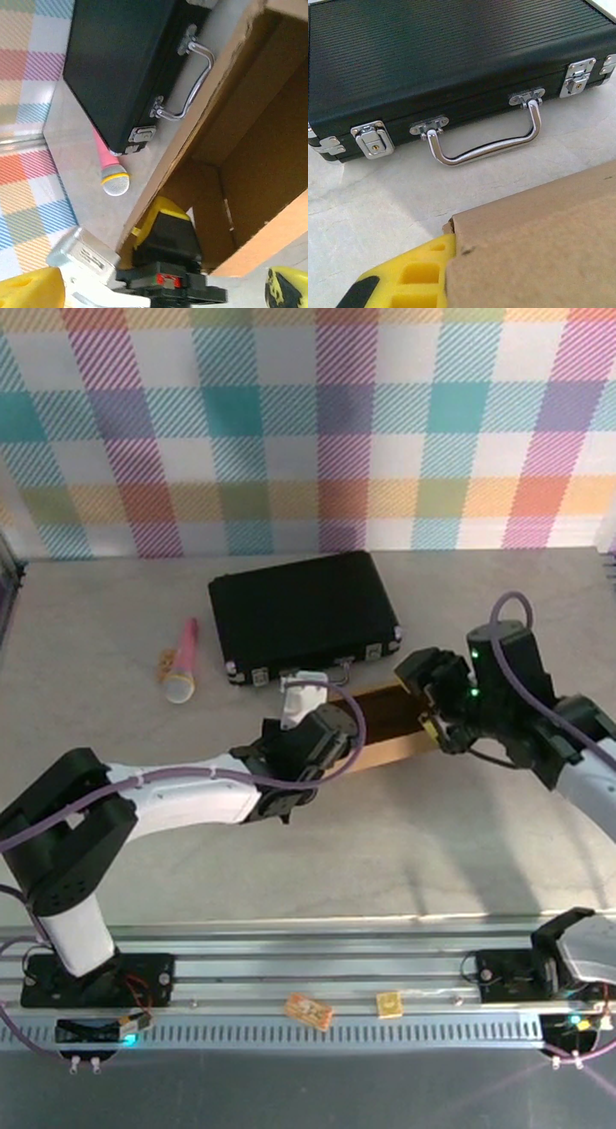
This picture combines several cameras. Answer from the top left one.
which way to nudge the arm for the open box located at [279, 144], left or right right
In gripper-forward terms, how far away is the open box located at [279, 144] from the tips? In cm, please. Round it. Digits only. 17
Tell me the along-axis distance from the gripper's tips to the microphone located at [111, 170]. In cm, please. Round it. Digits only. 38
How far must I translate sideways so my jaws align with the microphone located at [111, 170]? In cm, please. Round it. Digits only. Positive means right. -9
